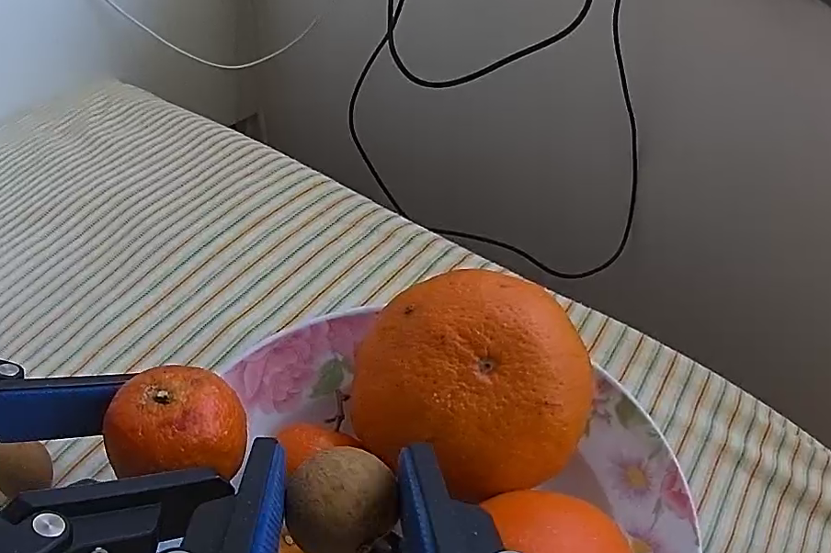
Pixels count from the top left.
Input: Hey, how wide's the small brown round fruit at pixel (344,490)?
Output: 2.5cm
Input: From the camera, how far is the small brown round fruit at pixel (344,490)?
Output: 11.0cm
